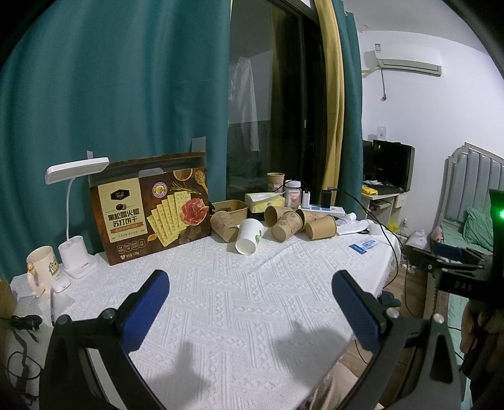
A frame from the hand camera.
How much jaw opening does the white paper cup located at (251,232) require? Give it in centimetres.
Around 5.9 cm across.
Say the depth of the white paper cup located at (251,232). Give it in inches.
The camera is 19.8 in from the white paper cup located at (251,232).
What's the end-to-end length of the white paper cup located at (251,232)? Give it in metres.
around 0.102 m
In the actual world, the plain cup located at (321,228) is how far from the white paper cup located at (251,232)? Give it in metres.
approx 0.215 m
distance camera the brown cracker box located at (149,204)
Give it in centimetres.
About 45.6 cm from the camera.
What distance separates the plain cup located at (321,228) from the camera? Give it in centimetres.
Close to 55.2 cm.
